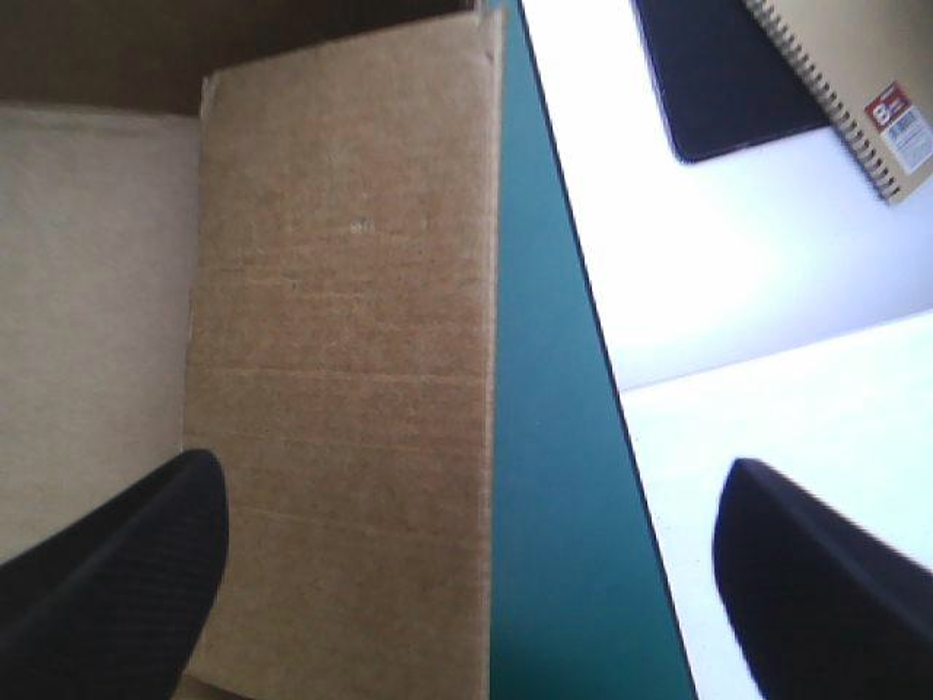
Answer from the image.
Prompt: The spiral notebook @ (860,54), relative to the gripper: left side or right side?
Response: Right

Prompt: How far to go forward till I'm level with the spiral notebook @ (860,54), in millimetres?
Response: 356 millimetres

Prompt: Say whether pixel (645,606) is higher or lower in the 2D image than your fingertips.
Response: Lower

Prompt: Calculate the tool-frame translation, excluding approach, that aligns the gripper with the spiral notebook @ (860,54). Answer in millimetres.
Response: Right: 232 millimetres; up: 66 millimetres

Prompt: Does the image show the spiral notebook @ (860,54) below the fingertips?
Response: No

